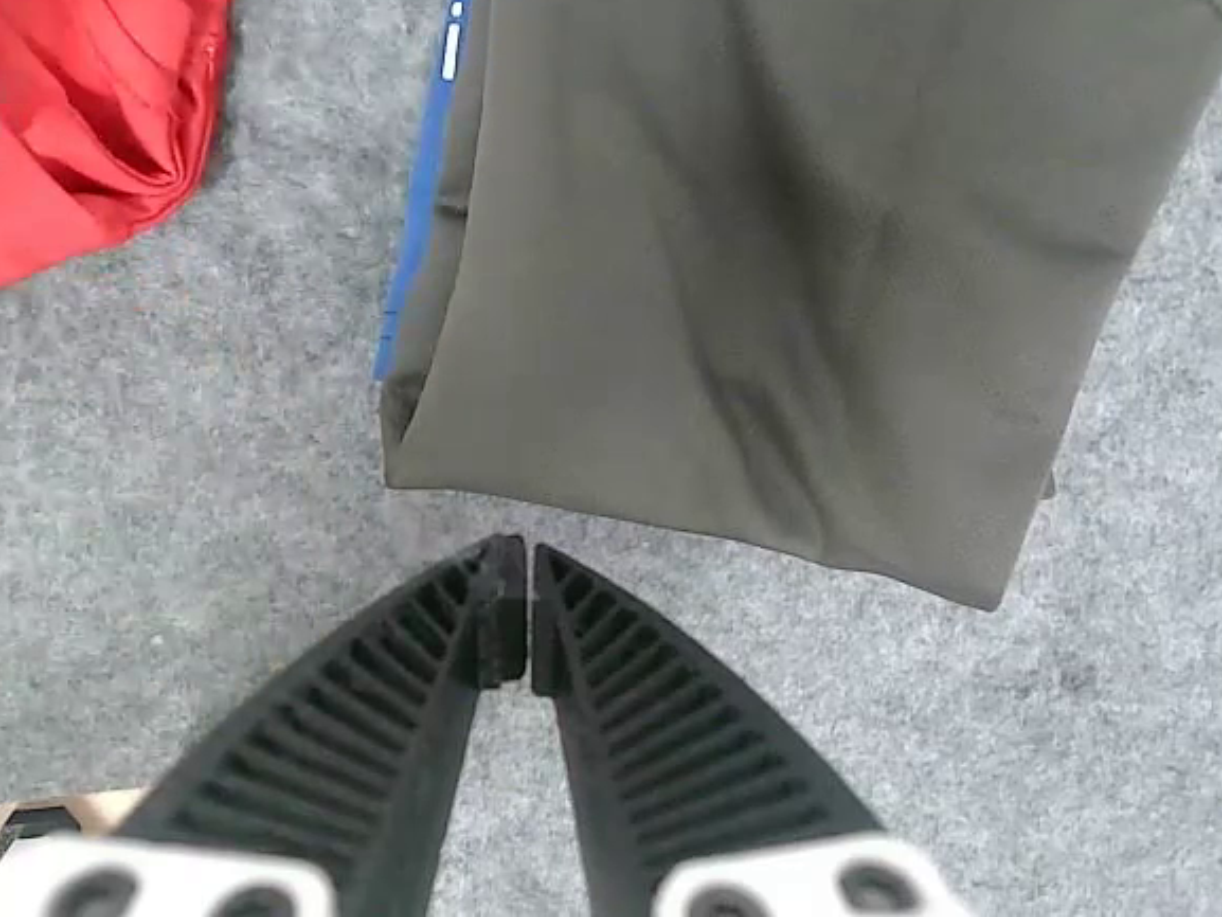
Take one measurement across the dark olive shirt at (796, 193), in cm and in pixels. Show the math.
Physical span ≈ 14.5 cm
Edges: (444, 121), (1130, 262)
Span in pixels = √((1130 − 444)² + (262 − 121)²) = 700 px
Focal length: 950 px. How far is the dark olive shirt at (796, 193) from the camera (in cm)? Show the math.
Depth = focal length × physical span ÷ span in pixels = 950 × 14.5 ÷ 700 = 19.7 cm
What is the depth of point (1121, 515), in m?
0.31
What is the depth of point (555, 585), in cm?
12.7
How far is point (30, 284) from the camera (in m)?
0.24
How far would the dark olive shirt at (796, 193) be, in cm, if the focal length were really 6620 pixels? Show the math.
Depth = focal length × physical span ÷ span in pixels = 6620 × 14.5 ÷ 700 = 137.1 cm
